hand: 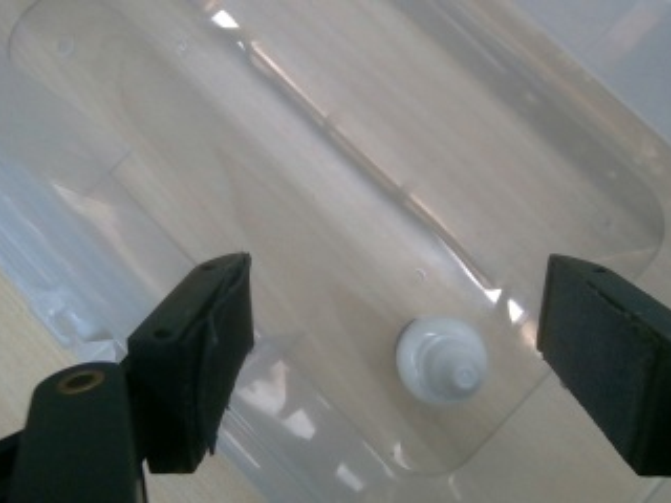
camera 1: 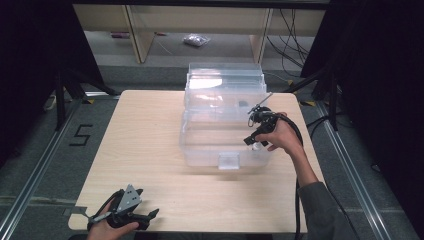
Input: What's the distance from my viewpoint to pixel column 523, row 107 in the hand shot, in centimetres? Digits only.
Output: 21.9
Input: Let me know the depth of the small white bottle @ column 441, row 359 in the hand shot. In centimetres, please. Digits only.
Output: 15.6
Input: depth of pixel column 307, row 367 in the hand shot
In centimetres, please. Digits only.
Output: 21.0
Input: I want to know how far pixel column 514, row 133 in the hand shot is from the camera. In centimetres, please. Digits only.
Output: 21.8
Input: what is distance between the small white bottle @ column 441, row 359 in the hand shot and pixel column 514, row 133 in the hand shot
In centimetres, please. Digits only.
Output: 12.4
